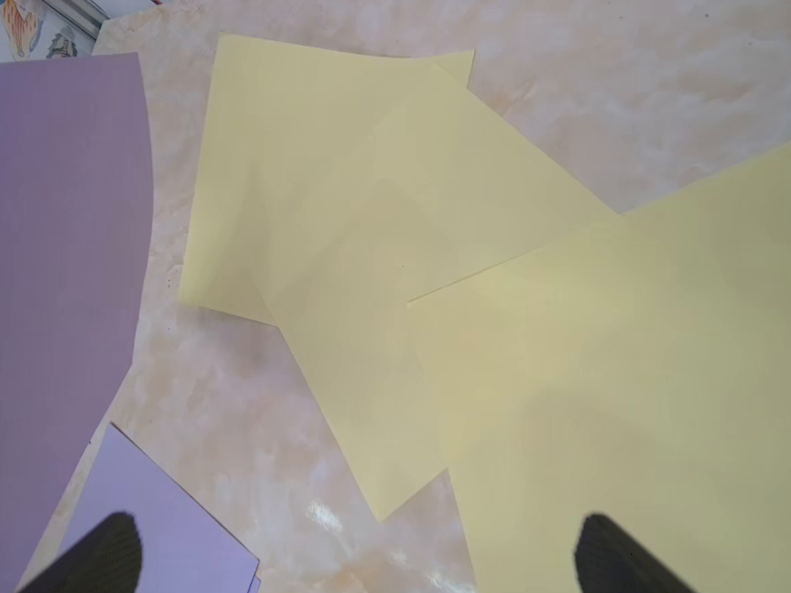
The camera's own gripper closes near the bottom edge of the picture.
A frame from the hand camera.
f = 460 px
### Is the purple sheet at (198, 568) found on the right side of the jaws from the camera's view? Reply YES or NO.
NO

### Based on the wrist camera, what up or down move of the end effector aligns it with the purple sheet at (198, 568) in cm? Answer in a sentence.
The up/down offset of the purple sheet at (198, 568) from the tool axis, in the gripper's frame, is 20.9 centimetres down.

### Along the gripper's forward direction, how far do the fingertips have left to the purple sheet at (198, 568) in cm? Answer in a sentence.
Measured along the approach axis, the fingertips are short of the purple sheet at (198, 568) by 13.5 centimetres.

